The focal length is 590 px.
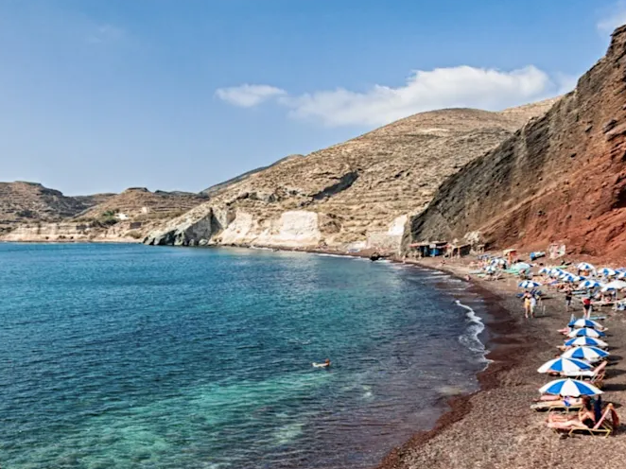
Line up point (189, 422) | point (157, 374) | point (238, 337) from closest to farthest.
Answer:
1. point (189, 422)
2. point (157, 374)
3. point (238, 337)

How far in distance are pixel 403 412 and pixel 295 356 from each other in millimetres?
11070

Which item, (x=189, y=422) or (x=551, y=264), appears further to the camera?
(x=551, y=264)

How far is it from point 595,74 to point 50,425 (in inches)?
2874

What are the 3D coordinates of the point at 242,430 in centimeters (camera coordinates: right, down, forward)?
(-266, 741, 2146)

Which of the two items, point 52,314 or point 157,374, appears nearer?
point 157,374

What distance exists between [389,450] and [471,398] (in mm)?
6936

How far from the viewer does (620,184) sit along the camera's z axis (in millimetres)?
62353

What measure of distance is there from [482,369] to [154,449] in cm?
1802

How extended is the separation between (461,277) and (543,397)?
49952 millimetres

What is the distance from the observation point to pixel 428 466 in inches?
708

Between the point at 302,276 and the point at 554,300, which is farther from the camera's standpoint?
the point at 302,276

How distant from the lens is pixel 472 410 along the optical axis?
23470 mm

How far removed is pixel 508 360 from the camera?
31860 millimetres

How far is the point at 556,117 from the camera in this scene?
80.6 meters

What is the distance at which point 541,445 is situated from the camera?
745 inches

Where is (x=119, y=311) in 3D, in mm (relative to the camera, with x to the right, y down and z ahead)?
(-17202, 6872, 50591)

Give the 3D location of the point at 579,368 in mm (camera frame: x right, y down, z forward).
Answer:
(9906, 5079, 22640)

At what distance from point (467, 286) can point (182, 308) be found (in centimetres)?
3093

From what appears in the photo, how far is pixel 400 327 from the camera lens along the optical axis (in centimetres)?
4228

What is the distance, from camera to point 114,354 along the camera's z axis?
34.1 meters

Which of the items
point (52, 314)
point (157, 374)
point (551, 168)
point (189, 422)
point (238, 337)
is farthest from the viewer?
point (551, 168)

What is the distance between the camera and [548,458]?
17879 millimetres
